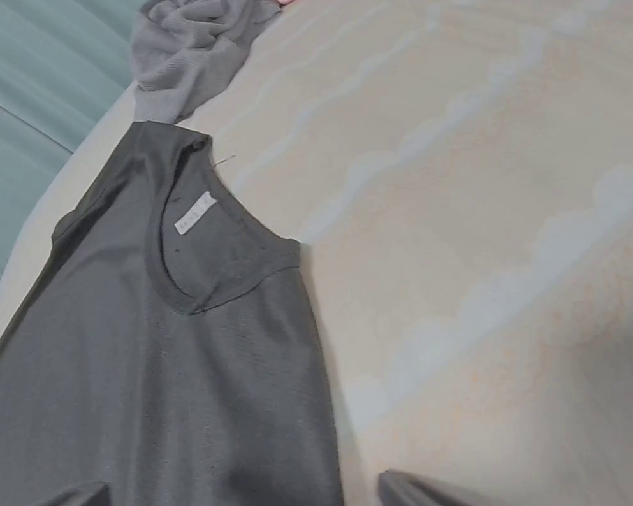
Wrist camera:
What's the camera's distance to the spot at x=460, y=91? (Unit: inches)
I'd say 5.9 inches.

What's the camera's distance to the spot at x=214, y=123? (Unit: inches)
I'd say 11.1 inches.

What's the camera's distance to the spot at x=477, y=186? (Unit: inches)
I'd say 4.7 inches.

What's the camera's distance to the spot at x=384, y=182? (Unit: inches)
I'd say 5.6 inches.

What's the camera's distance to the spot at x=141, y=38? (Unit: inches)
I'd say 12.3 inches.

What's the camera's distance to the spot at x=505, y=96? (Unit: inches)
I'd say 5.4 inches.

